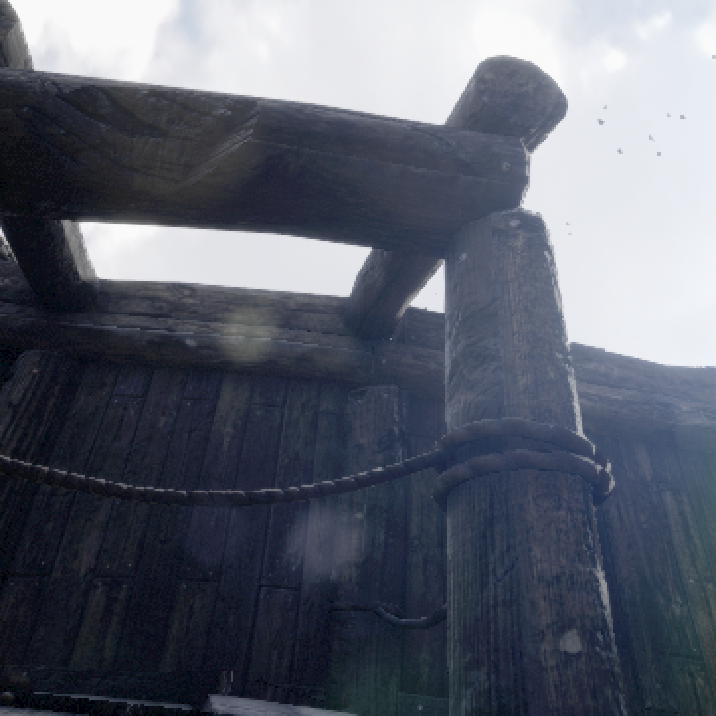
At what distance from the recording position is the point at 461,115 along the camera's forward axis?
293 cm

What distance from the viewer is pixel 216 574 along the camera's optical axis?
357cm

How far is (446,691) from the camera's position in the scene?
3.56 metres

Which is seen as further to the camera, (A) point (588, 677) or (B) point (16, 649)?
(B) point (16, 649)

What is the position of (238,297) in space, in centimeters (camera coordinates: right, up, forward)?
(-93, 46, 488)

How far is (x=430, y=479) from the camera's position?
14.2 feet

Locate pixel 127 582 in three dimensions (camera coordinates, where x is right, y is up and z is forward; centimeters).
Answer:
(-133, -130, 342)

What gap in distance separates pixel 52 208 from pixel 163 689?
1824mm

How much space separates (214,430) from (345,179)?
2.24m

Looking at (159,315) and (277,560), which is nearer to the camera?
(277,560)

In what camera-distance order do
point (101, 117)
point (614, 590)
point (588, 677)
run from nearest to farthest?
point (588, 677) < point (101, 117) < point (614, 590)

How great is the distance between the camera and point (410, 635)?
3685mm

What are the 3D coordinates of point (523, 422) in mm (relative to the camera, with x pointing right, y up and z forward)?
(461, -189, 1856)

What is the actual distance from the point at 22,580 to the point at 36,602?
154 mm

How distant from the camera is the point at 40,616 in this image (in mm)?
3209

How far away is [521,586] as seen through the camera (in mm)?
1653

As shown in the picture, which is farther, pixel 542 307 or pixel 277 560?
pixel 277 560

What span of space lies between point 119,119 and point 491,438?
1.72 meters

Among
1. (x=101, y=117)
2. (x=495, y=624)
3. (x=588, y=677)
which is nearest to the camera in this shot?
(x=588, y=677)

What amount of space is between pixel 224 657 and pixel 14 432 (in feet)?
6.11

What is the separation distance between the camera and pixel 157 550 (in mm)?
3561

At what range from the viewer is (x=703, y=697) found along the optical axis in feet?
12.9

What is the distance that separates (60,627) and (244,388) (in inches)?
75.6
